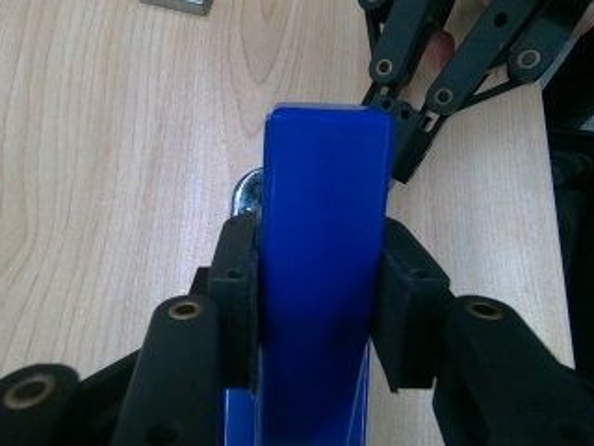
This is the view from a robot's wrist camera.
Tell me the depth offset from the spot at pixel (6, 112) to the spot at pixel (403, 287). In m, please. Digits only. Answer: -0.110
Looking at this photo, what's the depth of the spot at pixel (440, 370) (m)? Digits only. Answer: 0.069
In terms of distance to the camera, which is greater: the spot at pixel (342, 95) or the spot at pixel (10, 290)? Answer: spot at pixel (342, 95)
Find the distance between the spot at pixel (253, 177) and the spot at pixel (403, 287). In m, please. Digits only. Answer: 0.102
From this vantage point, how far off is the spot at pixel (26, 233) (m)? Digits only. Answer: 0.163
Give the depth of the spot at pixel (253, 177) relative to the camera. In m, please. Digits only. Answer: 0.159
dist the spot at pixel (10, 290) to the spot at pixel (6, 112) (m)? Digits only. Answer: 0.085
